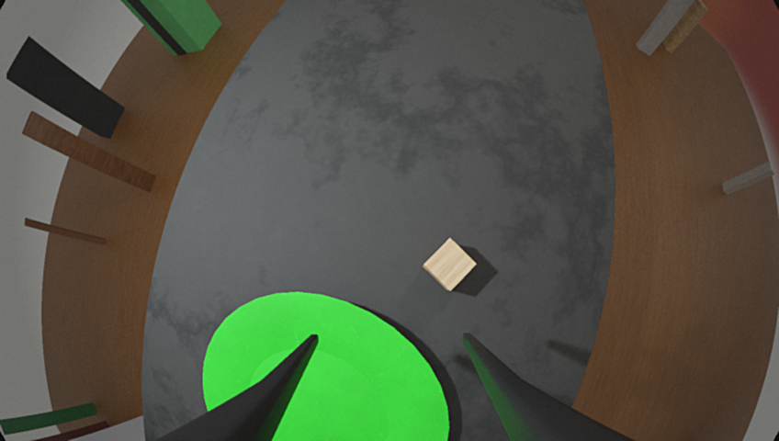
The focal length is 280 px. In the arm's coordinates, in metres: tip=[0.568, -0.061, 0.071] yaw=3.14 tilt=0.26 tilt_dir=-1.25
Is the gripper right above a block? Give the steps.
Block: at (449, 265)
Where the gripper would land: (400, 315)
Offset right in the image ≈ 0.040 m
Offset up in the image ≈ 0.041 m
Image right, in the arm's axes = (cos(yaw), sin(yaw)) = (cos(3.14), sin(3.14)) = (-1.000, 0.002)
Image up, in the arm's axes = (-sin(yaw), cos(yaw)) = (-0.002, -1.000)
Move = offset right × image right + offset up × image up = 0.040 × (-1.000, 0.002) + 0.041 × (-0.002, -1.000) = (-0.040, -0.041) m
Goal = tip + move = (0.568, -0.061) + (-0.040, -0.041) = (0.528, -0.102) m
Distance to move = √((-0.040)² + (-0.041)²) = 0.057 m
Lined up (within 0.02 m)? 0.057 ≥ 0.02, so no
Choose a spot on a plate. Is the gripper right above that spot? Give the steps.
Plate: at (340, 377)
Where the gripper would land: (400, 315)
Offset right in the image ≈ -0.052 m
Offset up in the image ≈ -0.058 m
Image right, in the arm's axes = (cos(yaw), sin(yaw)) = (cos(3.14), sin(3.14)) = (-1.000, 0.002)
Image up, in the arm's axes = (-sin(yaw), cos(yaw)) = (-0.002, -1.000)
Move = offset right × image right + offset up × image up = -0.052 × (-1.000, 0.002) + (-0.058) × (-0.002, -1.000) = (0.052, 0.058) m
Goal = tip + move = (0.568, -0.061) + (0.052, 0.058) = (0.620, -0.003) m
Distance to move = √(0.052² + 0.058²) = 0.078 m
Lined up (within 0.02 m)? 0.078 ≥ 0.02, so no
